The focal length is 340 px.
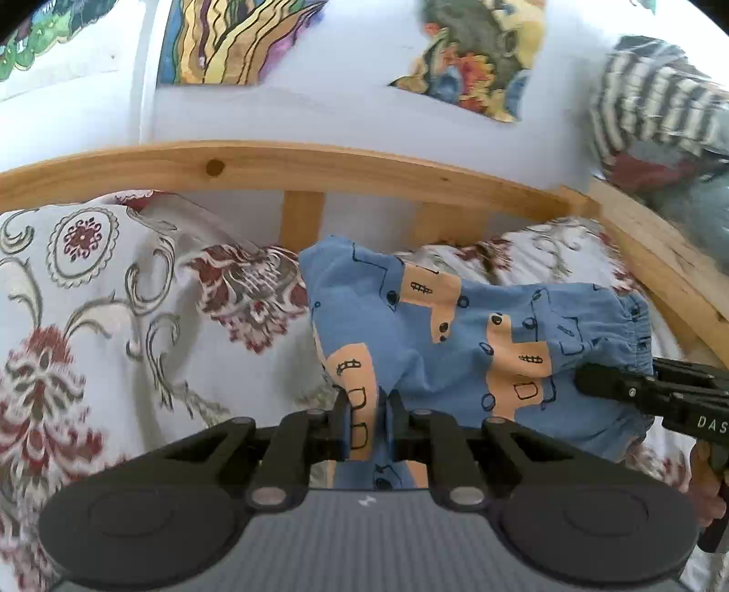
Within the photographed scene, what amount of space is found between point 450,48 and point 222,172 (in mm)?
353

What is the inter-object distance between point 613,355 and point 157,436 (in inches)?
12.36

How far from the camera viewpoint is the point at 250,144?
1.020ft

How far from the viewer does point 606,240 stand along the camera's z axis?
16.57 inches

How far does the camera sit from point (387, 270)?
0.621ft

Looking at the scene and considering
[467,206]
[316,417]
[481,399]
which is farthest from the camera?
[467,206]

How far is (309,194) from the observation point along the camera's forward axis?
374 mm

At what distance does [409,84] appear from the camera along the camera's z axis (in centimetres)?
37.8

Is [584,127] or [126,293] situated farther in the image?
[584,127]

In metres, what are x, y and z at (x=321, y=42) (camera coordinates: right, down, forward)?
(-0.056, -0.330, 0.306)

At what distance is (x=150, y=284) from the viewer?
232mm

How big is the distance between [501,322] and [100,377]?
264mm

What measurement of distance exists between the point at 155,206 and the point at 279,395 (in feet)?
0.718

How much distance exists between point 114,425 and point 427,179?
1.391 feet

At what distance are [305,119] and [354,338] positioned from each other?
1.104ft

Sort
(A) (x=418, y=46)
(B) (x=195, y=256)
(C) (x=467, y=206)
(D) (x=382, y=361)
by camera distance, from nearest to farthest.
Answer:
(D) (x=382, y=361), (B) (x=195, y=256), (A) (x=418, y=46), (C) (x=467, y=206)

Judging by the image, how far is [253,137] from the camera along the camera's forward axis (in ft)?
1.162

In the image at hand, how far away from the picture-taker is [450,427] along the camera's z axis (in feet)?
0.302

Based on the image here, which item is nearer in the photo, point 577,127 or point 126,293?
point 126,293

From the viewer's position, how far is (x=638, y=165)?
1.301ft

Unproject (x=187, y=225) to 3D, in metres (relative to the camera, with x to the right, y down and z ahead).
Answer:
(-0.182, -0.092, 0.300)

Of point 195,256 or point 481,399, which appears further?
point 195,256

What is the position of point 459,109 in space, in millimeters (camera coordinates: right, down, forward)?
(137, -308, 424)
